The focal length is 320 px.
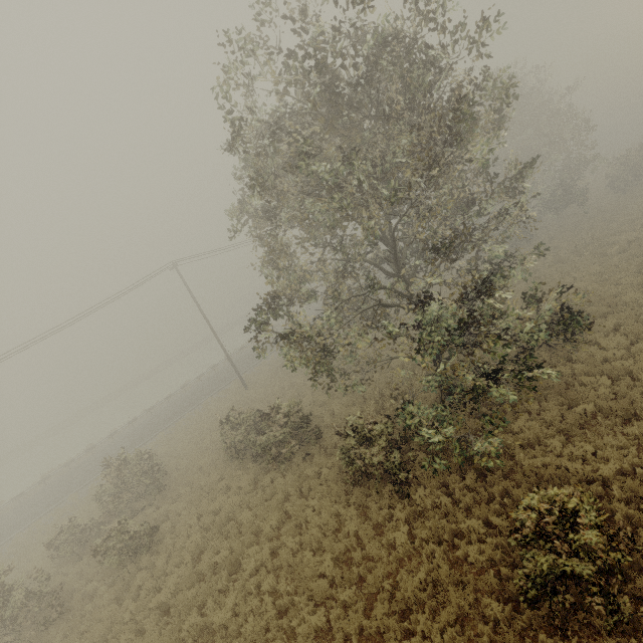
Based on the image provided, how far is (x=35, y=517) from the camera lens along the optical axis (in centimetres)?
2355

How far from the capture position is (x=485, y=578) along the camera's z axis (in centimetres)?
792

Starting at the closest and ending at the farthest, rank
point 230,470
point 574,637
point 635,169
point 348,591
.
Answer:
point 574,637 → point 348,591 → point 230,470 → point 635,169

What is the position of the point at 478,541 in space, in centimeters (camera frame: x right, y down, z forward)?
(428, 598, 876)

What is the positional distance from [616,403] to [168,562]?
17.8 m

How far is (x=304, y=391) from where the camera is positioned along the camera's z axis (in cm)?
2209

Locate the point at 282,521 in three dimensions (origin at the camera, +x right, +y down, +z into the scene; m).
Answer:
(-1.51, 7.80, 12.52)

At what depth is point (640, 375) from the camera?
10.5 metres

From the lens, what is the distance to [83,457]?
1276 inches

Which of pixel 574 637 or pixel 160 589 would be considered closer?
pixel 574 637

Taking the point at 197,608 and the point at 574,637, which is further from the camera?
the point at 197,608

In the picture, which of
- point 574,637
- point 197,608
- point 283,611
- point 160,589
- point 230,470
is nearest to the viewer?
point 574,637

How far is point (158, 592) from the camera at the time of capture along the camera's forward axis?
12312 mm

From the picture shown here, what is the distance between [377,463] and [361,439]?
1.01 m

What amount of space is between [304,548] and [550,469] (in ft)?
26.4

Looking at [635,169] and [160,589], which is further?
[635,169]

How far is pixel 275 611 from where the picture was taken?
9.03 metres

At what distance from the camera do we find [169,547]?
13.9m

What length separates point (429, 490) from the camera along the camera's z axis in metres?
10.3
